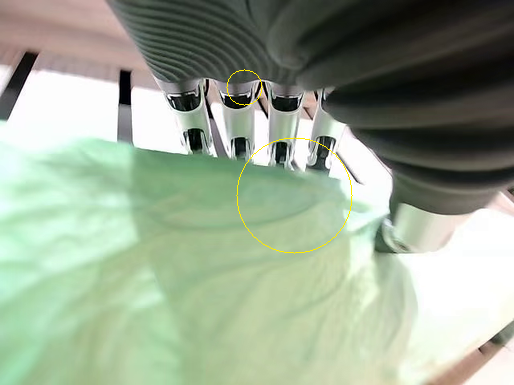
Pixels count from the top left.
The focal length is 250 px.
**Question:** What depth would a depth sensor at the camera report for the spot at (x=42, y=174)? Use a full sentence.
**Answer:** The photo places the spot at (x=42, y=174) at a depth of 0.120 meters.

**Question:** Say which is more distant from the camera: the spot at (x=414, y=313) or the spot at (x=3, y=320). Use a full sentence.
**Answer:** Given the spot at (x=414, y=313) and the spot at (x=3, y=320), the farther one from the lens is the spot at (x=414, y=313).

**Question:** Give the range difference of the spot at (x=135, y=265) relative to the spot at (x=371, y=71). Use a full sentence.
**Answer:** The offset in depth of the spot at (x=135, y=265) relative to the spot at (x=371, y=71) is 0.061 meters.

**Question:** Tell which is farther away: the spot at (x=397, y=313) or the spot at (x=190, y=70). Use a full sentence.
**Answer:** In this photo, of the spot at (x=397, y=313) and the spot at (x=190, y=70), the more distant one is the spot at (x=397, y=313).

